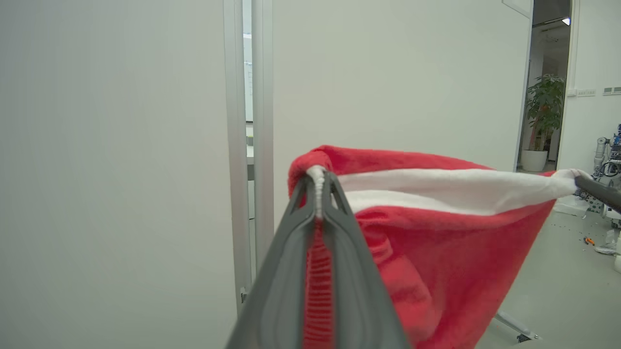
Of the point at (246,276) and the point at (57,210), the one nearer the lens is the point at (57,210).
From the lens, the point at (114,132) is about 34 centimeters away.
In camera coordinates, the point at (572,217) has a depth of 208 centimeters.
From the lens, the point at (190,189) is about 40 centimeters away.
